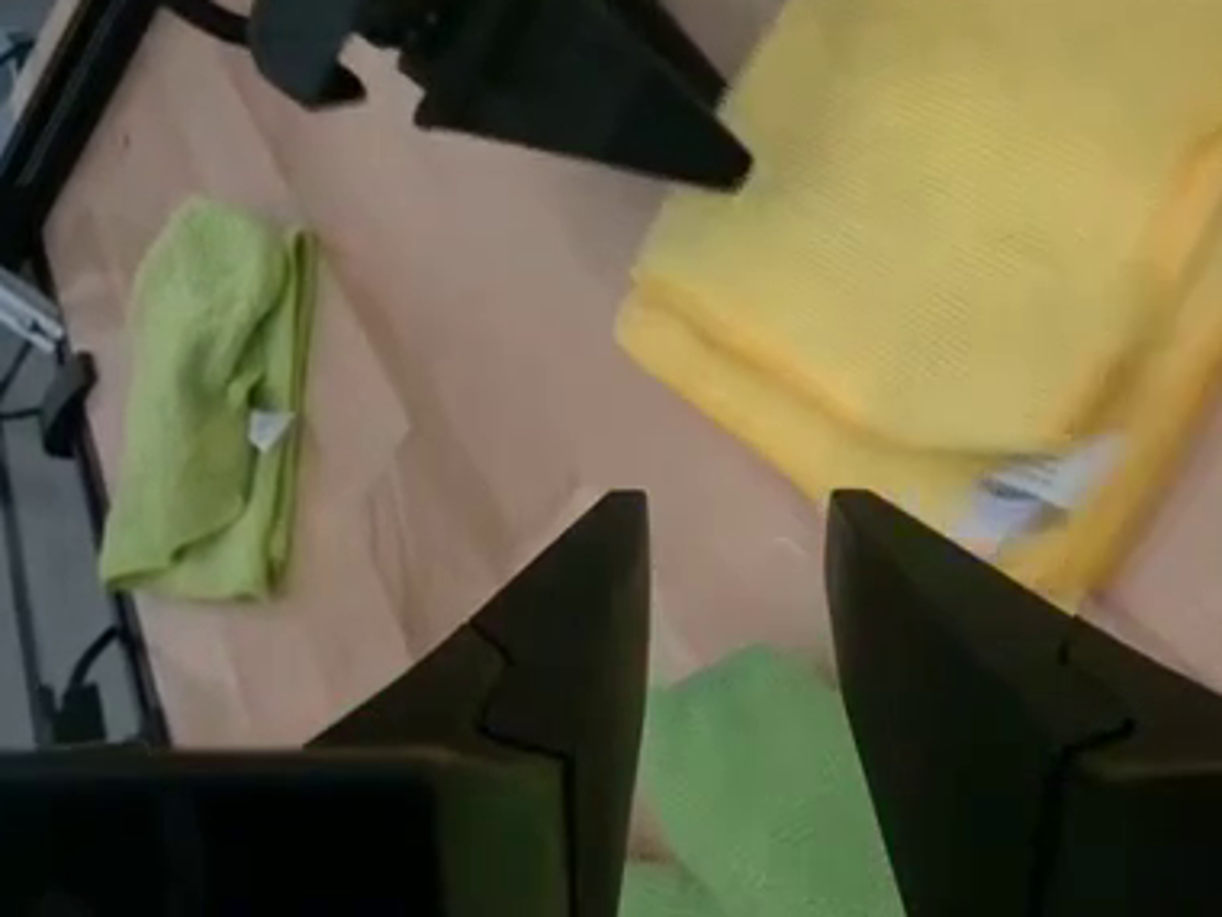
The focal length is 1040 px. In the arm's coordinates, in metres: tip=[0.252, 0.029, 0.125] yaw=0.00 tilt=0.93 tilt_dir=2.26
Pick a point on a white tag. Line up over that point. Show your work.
White tag: pixel (265, 423)
Going straight down, the gripper lands at: (1155, 598)
Error right in the picture ≈ -0.329 m
Error up in the picture ≈ 0.083 m
Picture right, in the arm's axes = (cos(yaw), sin(yaw)) = (cos(0.00), sin(0.00)) = (1.000, 0.000)
Picture up, in the arm's axes = (-sin(yaw), cos(yaw)) = (0.000, 1.000)
Move = error right × picture right + error up × picture up = -0.329 × (1.000, 0.000) + 0.083 × (0.000, 1.000) = (-0.329, 0.083) m
Goal = tip + move = (0.252, 0.029) + (-0.329, 0.083) = (-0.077, 0.112) m
Length of the move = √((-0.329)² + 0.083²) = 0.339 m
Lined up before the move (within 0.02 m)? 0.339 ≥ 0.02, so no
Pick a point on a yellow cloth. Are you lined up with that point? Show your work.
Yellow cloth: pixel (1082, 91)
Going straight down, the gripper lands at: (1155, 598)
Error right in the picture ≈ 0.004 m
Error up in the picture ≈ 0.107 m
Picture right, in the arm's axes = (cos(yaw), sin(yaw)) = (cos(0.00), sin(0.00)) = (1.000, 0.000)
Picture up, in the arm's axes = (-sin(yaw), cos(yaw)) = (0.000, 1.000)
Move = error right × picture right + error up × picture up = 0.004 × (1.000, 0.000) + 0.107 × (0.000, 1.000) = (0.004, 0.107) m
Goal = tip + move = (0.252, 0.029) + (0.004, 0.107) = (0.256, 0.136) m
Length of the move = √(0.004² + 0.107²) = 0.107 m
Lined up (within 0.02 m)? 0.107 ≥ 0.02, so no
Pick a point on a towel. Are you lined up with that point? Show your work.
Towel: pixel (200, 519)
Going straight down, the gripper lands at: (1155, 598)
Error right in the picture ≈ -0.359 m
Error up in the picture ≈ 0.045 m
Picture right, in the arm's axes = (cos(yaw), sin(yaw)) = (cos(0.00), sin(0.00)) = (1.000, 0.000)
Picture up, in the arm's axes = (-sin(yaw), cos(yaw)) = (0.000, 1.000)
Move = error right × picture right + error up × picture up = -0.359 × (1.000, 0.000) + 0.045 × (0.000, 1.000) = (-0.359, 0.045) m
Goal = tip + move = (0.252, 0.029) + (-0.359, 0.045) = (-0.107, 0.074) m
Length of the move = √((-0.359)² + 0.045²) = 0.362 m
Lined up (within 0.02 m)? 0.362 ≥ 0.02, so no
